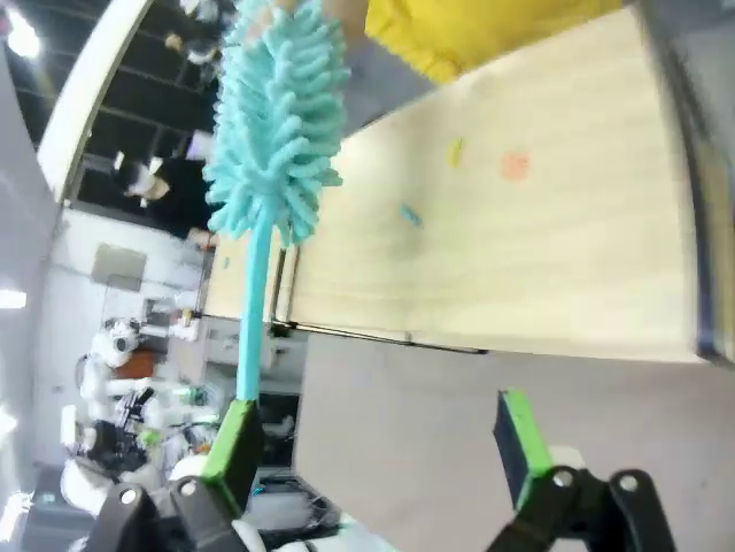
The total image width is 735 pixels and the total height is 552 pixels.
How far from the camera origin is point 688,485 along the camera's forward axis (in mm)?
333

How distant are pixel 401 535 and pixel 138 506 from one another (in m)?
0.772

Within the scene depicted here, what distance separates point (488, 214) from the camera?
245 mm

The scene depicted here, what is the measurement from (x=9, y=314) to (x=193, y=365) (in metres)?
3.196

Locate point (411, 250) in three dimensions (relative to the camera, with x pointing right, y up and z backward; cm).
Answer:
(3.2, 2.6, -29.9)

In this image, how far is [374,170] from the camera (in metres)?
0.362

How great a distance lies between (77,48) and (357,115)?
493.3cm

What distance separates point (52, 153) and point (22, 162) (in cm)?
226.8

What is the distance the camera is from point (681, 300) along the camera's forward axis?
0.141 meters

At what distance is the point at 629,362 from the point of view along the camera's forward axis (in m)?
0.438

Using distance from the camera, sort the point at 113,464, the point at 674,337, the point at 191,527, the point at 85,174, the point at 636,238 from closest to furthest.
1. the point at 191,527
2. the point at 674,337
3. the point at 636,238
4. the point at 113,464
5. the point at 85,174

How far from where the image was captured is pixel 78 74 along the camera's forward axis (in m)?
4.522

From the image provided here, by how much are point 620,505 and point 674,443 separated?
439mm

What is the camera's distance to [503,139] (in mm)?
245

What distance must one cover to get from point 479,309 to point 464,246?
0.143ft

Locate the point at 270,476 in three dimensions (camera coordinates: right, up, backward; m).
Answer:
(-0.584, -1.155, -2.281)

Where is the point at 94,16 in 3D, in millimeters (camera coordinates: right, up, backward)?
(-4106, 4048, -4292)

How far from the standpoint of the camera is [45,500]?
3.884 metres

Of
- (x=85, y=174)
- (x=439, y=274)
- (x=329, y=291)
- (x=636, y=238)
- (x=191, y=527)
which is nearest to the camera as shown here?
(x=191, y=527)

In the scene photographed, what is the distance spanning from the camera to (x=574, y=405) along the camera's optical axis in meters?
0.491

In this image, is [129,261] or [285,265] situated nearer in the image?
[285,265]

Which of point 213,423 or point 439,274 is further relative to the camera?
point 213,423

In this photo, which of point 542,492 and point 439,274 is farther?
point 439,274
